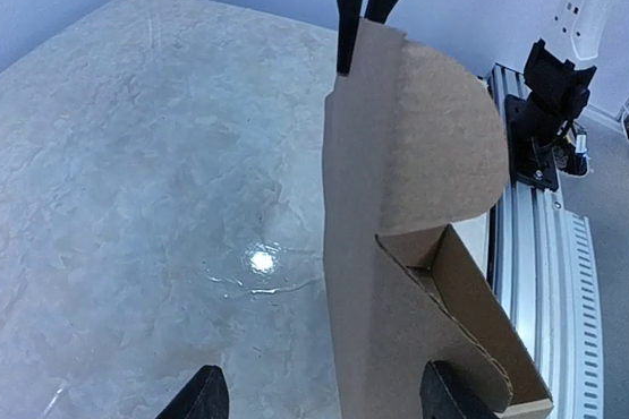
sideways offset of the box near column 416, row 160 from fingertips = 0.022 m to the right.
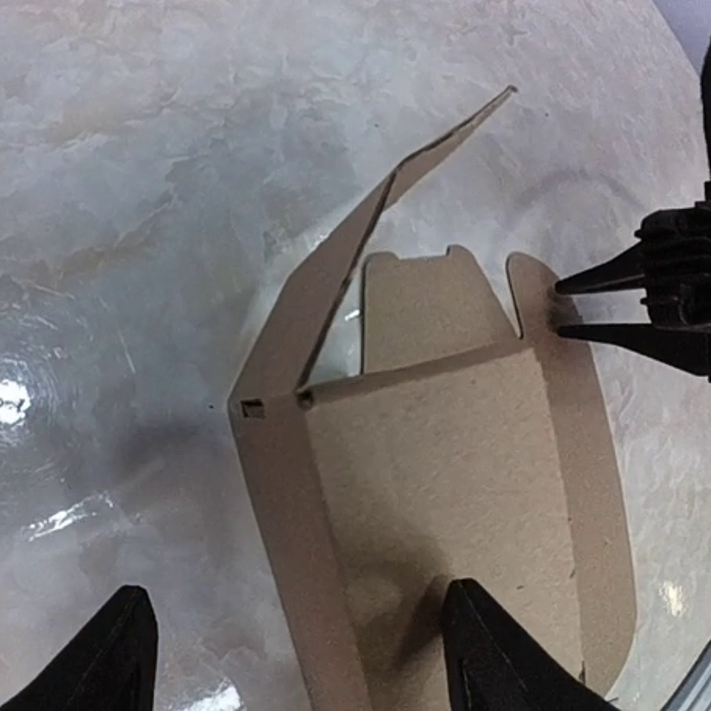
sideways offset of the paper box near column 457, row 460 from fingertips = 0.031 m to the right.
